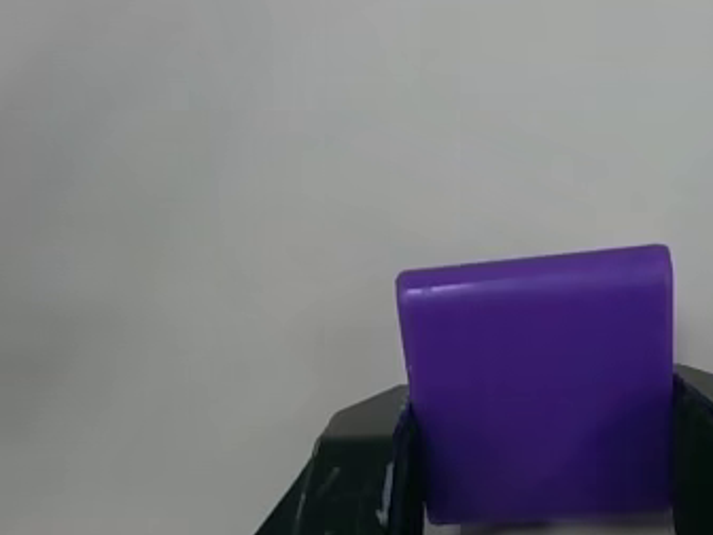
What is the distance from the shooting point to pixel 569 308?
0.086 m

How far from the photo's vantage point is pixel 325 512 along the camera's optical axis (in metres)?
0.068

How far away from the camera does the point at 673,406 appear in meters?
0.086

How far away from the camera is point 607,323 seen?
8.5cm

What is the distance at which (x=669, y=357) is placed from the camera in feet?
0.282

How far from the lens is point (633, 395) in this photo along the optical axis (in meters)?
0.087

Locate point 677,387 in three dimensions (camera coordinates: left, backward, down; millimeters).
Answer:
(-35, -85, 13)

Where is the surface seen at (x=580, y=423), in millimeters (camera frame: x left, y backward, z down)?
(-25, -88, 17)

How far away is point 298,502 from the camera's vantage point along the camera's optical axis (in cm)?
7.0

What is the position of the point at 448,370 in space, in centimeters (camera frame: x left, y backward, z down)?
(-1.0, -8.9, 1.1)

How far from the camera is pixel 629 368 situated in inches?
3.39

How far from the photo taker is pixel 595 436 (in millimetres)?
88
